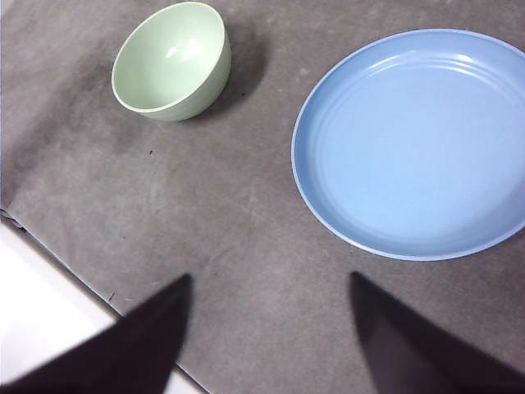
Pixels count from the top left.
**Question:** Which way must you shift to be aligned with the blue plate near (408,139): left or right? Use a full sentence.
**Answer:** From the hand's current position, the blue plate near (408,139) is to the right.

**Question:** For alignment with the green bowl near (172,65), is a rightward move of the end effector required?
**Answer:** no

**Question:** Determine if the end effector, advanced 100 millimeters along its pointing direction, would still be short of the blue plate near (408,139).
**Answer:** yes

**Question:** How far in the gripper's pointing direction does the green bowl near (172,65) lie beyond the fingertips? Use a full sentence.
**Answer:** Only counting the approach direction, the green bowl near (172,65) is forward of the fingertip plane by 367 millimeters.

**Question:** Vertical misalignment, gripper frame, to the green bowl near (172,65): how much and which way? Use a full sentence.
**Answer:** In the wrist camera image, the vertical offset of the green bowl near (172,65) from the gripper's pointing line is 57 millimeters up.

